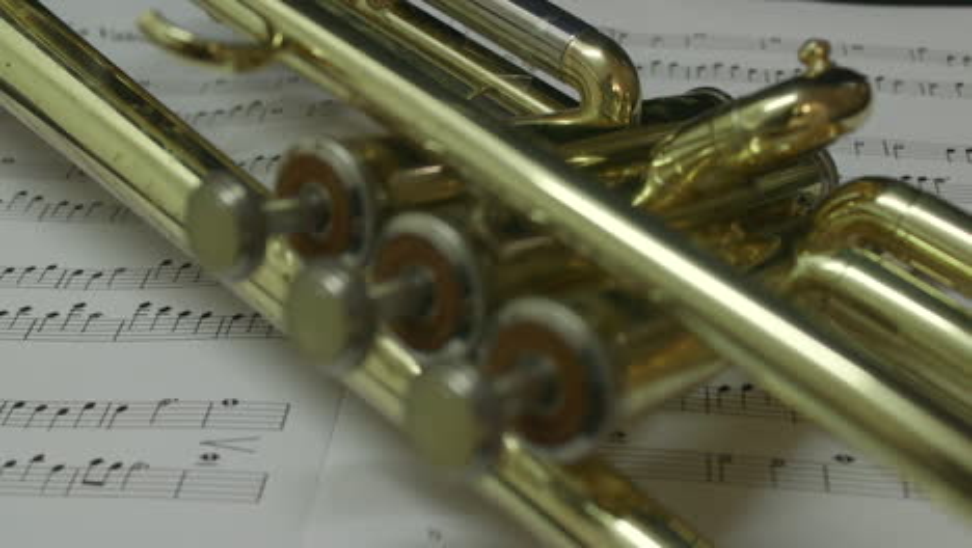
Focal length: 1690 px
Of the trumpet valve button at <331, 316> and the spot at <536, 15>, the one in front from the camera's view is the trumpet valve button at <331, 316>.
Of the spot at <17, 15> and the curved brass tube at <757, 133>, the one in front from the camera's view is the curved brass tube at <757, 133>.
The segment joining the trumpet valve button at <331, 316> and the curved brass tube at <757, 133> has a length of 8 centimetres.
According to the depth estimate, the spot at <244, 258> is 27 centimetres from the camera.
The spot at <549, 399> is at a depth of 25 centimetres.
